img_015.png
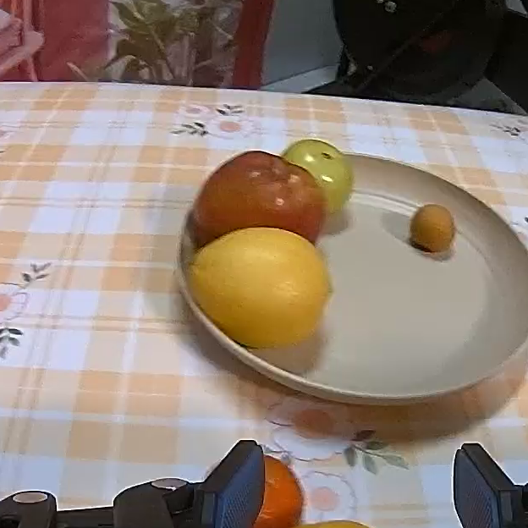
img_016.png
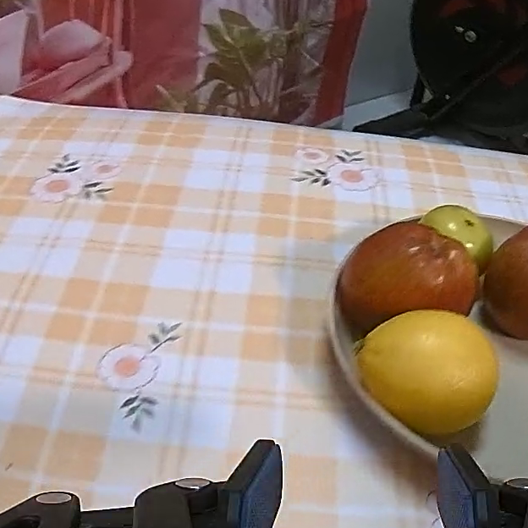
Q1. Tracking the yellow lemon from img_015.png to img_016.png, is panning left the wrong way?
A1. yes

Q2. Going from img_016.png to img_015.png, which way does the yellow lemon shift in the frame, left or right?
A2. left

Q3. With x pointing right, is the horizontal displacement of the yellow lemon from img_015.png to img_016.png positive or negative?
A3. positive

